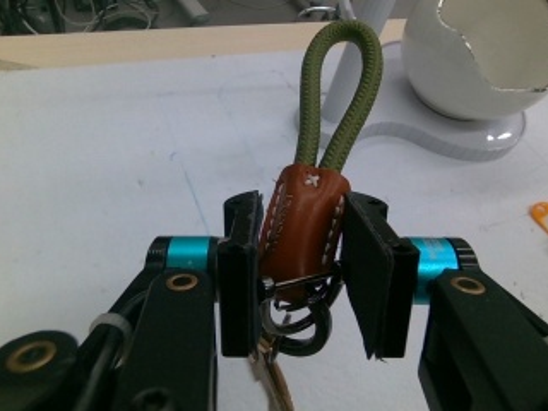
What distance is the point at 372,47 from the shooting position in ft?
0.37

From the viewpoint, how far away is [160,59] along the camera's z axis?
1.212ft

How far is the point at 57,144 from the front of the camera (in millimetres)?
264

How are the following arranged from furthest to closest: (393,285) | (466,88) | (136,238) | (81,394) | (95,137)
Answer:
(466,88) → (95,137) → (136,238) → (393,285) → (81,394)

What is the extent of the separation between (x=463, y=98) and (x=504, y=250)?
128 millimetres

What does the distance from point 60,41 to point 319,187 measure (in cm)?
37.3

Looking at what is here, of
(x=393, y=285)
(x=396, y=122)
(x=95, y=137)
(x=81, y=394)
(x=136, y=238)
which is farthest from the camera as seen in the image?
(x=396, y=122)

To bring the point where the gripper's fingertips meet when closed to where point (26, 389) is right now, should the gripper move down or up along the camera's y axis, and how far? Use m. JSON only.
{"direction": "down", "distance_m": 0.016}

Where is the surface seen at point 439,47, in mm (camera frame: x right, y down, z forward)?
(132, -127, 299)

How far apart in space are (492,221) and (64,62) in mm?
404

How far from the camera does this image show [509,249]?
294 millimetres

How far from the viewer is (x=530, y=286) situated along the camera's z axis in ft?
0.91

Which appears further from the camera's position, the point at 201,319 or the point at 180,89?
the point at 180,89

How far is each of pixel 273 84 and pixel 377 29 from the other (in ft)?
0.40

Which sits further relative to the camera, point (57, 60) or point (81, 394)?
point (57, 60)

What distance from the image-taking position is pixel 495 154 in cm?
34.7

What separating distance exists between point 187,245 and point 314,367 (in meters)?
0.16

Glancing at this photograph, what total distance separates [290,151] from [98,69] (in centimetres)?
18.0

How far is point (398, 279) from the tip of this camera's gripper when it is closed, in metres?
0.04

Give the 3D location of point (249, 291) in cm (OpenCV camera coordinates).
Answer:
(-0.5, 1.8, 7.5)

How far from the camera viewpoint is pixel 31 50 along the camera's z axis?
0.34 metres

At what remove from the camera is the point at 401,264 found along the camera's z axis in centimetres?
7.2

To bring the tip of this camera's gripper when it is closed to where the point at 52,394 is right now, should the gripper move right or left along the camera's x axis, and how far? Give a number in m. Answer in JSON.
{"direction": "left", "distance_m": 0.035}

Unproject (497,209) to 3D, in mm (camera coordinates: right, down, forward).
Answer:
(189, 4, 316)

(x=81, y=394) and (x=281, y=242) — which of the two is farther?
(x=281, y=242)

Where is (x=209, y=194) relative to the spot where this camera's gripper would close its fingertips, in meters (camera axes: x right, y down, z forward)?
(-0.053, -0.015, 0.153)

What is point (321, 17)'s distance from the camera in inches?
66.94
